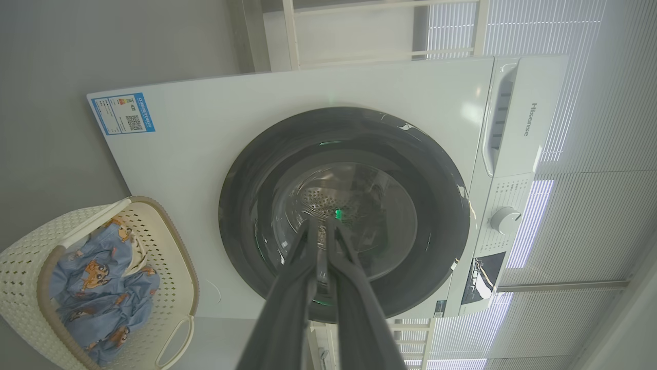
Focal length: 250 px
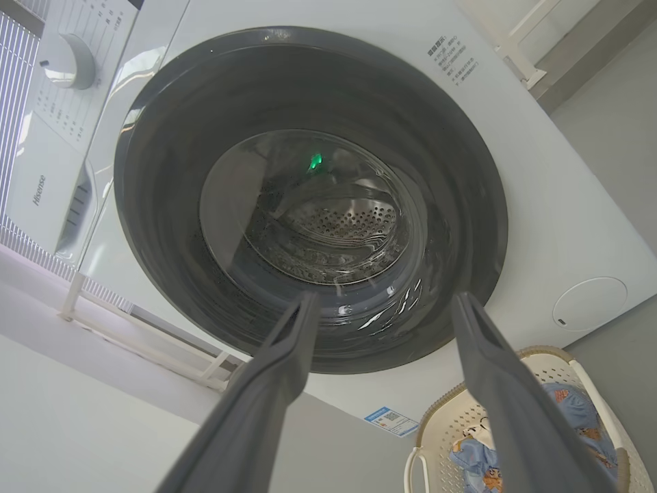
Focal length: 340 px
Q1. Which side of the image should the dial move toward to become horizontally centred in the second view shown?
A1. right

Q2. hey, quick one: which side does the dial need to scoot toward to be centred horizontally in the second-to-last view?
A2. left

